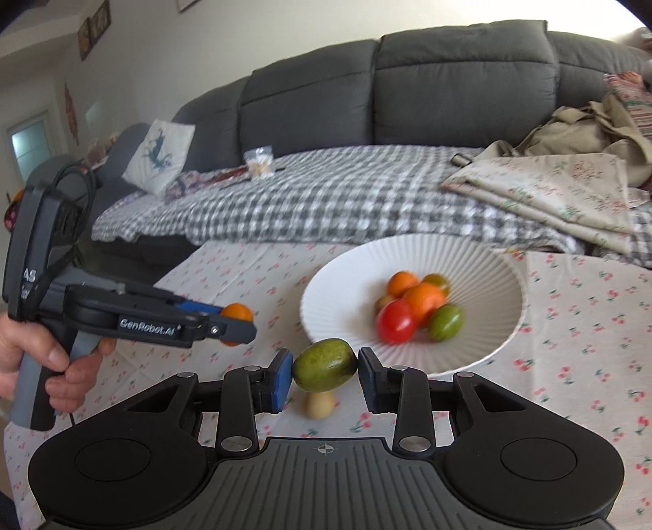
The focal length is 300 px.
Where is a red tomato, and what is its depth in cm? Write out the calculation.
Position in the image: (395, 321)
Endpoints: (388, 304), (402, 342)
Size in pixels = sqrt((402 - 388)**2 + (342 - 304)**2) = 40 px
Actual size ~ 3.5 cm
Depth = focal length * actual size / size in pixels = 300 * 3.5 / 40 = 26.2 cm
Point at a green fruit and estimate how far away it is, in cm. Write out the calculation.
Position in the image: (327, 363)
Endpoints: (313, 344), (335, 388)
Size in pixels = sqrt((335 - 313)**2 + (388 - 344)**2) = 49 px
Actual size ~ 2.3 cm
Depth = focal length * actual size / size in pixels = 300 * 2.3 / 49 = 14.1 cm
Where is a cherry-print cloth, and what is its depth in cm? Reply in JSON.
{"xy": [580, 354], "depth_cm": 19.7}
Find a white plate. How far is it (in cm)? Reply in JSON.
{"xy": [338, 299], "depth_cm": 31.5}
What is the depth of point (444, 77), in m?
0.68
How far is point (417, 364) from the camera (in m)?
0.22
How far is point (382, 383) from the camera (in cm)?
10.1
